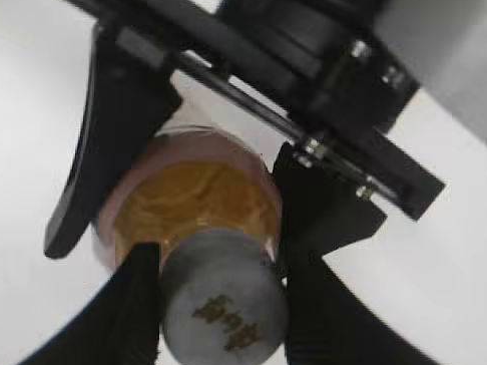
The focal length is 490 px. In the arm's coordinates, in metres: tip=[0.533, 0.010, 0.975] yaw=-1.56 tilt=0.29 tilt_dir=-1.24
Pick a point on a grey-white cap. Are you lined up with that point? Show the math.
Grey-white cap: at (225, 311)
Going straight down, the gripper lands at: (225, 286)
Offset right in the image ≈ -0.005 m
Offset up in the image ≈ 0.006 m (measured in the arm's xy plane; from this camera angle, the point appears below the landing spot)
Image right, in the arm's axes = (cos(yaw), sin(yaw)) = (cos(-1.56), sin(-1.56)) = (0.011, -1.000)
Image up, in the arm's axes = (-sin(yaw), cos(yaw)) = (1.000, 0.011)
Move = offset right × image right + offset up × image up = -0.005 × (0.011, -1.000) + 0.006 × (1.000, 0.011) = (0.006, 0.005) m
Goal = tip + move = (0.533, 0.010) + (0.006, 0.005) = (0.539, 0.015) m
Distance to move = √(0.006² + 0.005²) = 0.008 m
Lined up (within 0.02 m)? 0.008 < 0.02, so yes
